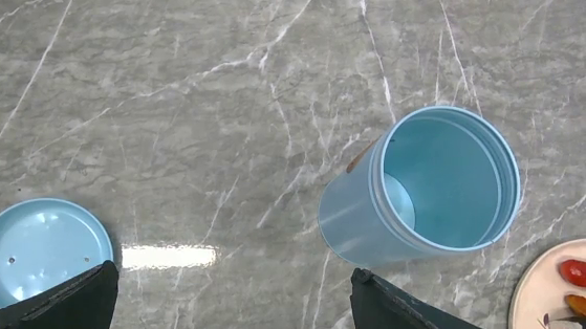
Query: I want to know the distance between the gripper fingertips and the food @ (572,270).
Result: 44.3 cm
